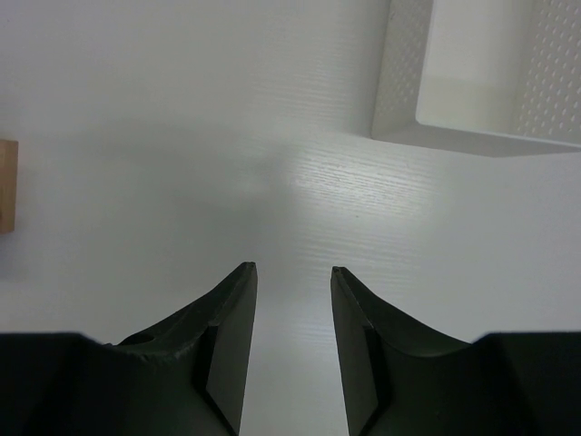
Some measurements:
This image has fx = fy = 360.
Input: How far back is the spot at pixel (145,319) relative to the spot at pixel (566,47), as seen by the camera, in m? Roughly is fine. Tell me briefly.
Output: Close to 0.06 m.
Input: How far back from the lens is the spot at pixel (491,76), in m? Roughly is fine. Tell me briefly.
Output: Around 0.30 m.
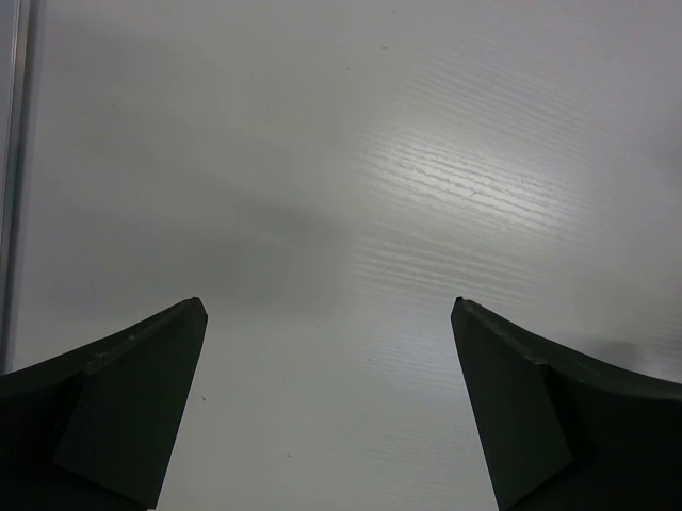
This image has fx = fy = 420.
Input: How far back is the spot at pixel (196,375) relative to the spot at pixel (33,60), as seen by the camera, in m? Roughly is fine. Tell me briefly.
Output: Close to 0.05 m.
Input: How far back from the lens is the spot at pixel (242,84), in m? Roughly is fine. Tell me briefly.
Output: Around 0.21 m.
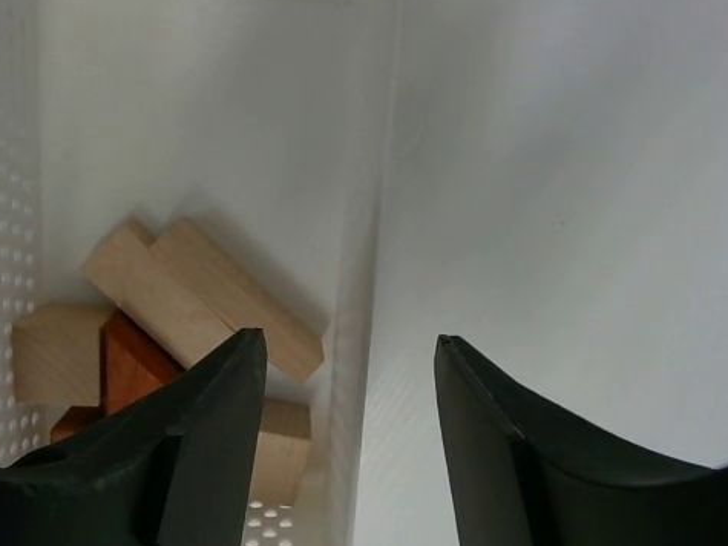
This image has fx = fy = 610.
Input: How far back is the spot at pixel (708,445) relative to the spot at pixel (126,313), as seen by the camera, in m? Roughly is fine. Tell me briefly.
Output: Close to 0.05 m.
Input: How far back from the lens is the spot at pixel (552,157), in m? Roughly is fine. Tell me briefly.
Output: Around 0.24 m.
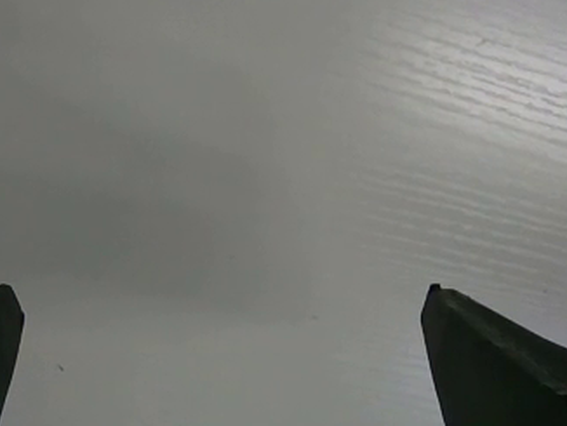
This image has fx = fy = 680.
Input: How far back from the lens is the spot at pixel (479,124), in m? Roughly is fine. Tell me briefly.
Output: Around 0.25 m.
